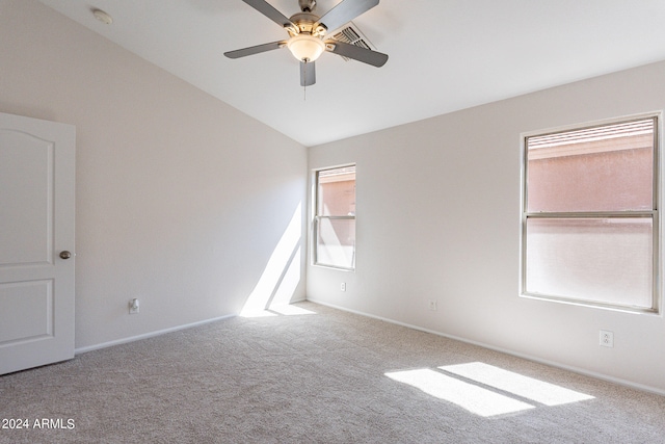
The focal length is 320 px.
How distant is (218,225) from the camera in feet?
12.9

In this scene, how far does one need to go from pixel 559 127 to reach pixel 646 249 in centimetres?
117

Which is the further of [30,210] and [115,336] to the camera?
[115,336]

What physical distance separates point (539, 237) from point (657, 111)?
123 cm

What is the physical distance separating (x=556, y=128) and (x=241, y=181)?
3438 millimetres

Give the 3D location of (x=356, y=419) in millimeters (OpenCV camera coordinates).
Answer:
(153, 1240, 2004)

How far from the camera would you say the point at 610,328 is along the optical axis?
2.53 m

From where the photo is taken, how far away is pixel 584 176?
2.73 metres

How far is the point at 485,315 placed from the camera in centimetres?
320

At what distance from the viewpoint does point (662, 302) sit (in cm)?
235

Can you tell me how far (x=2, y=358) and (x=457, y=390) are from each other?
350 cm

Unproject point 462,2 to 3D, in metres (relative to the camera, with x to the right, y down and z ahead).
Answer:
(0.88, -1.48, 2.15)

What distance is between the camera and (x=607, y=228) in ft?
8.61

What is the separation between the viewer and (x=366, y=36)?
8.50 ft

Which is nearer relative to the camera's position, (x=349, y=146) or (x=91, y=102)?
(x=91, y=102)

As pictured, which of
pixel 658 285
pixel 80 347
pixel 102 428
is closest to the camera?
pixel 102 428

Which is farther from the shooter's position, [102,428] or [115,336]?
[115,336]

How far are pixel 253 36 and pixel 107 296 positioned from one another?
2.82m

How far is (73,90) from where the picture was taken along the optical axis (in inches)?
115

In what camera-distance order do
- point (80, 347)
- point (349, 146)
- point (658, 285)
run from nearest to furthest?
1. point (658, 285)
2. point (80, 347)
3. point (349, 146)

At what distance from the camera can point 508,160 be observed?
3.04 m

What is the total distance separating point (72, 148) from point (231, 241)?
1.84m

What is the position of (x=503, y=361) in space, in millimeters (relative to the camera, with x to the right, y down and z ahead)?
(1540, 1255, 2875)
